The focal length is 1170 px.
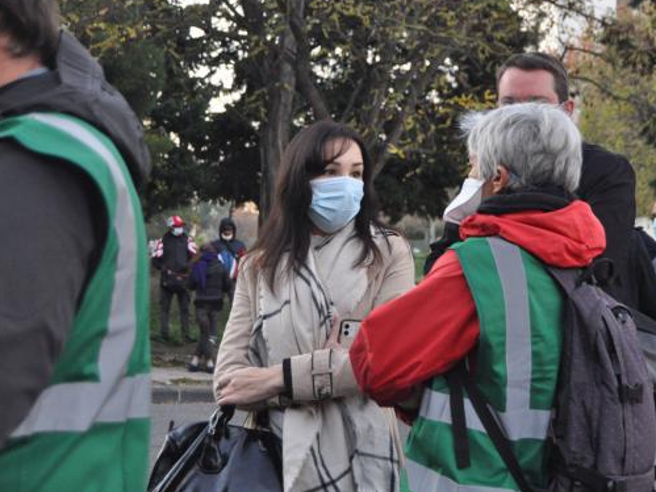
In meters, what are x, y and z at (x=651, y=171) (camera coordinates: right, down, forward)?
(11.93, -2.74, 42.70)

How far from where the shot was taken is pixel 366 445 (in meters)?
3.34

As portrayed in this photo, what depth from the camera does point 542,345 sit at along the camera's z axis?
102 inches

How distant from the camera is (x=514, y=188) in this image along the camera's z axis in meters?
2.83

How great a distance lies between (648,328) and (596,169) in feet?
1.65

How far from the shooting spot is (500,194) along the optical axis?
111 inches

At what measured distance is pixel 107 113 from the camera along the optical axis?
1659 mm

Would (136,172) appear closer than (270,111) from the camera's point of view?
Yes

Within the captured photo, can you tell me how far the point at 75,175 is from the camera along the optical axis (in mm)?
1510

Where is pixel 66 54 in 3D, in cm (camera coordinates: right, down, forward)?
(-38, -28, 171)

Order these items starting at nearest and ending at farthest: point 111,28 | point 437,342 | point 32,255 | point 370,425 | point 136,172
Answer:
point 32,255 < point 136,172 < point 437,342 < point 370,425 < point 111,28

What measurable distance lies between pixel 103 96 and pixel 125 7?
13.1m

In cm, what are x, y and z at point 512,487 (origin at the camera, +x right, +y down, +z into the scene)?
(41, 54, 258)

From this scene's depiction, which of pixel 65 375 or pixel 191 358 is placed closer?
pixel 65 375

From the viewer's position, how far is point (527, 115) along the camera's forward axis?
2.89 m

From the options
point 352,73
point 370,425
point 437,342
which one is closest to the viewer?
point 437,342

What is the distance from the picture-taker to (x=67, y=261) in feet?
4.83

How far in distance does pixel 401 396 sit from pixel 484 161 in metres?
0.62

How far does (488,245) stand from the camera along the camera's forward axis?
2.68 meters

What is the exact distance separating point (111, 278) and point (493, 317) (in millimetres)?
1209

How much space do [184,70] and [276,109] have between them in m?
4.55

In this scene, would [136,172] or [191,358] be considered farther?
[191,358]

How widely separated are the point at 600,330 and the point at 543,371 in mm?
157
